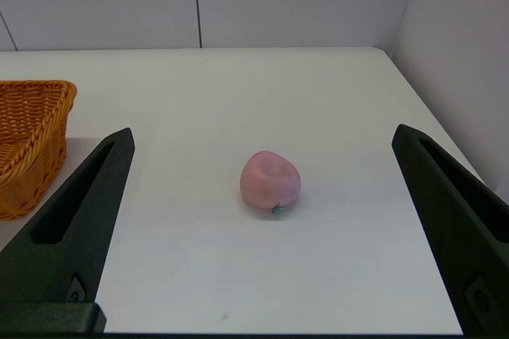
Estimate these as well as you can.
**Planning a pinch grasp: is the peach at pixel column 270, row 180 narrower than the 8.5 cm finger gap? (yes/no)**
yes

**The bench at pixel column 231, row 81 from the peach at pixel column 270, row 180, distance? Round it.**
30 cm

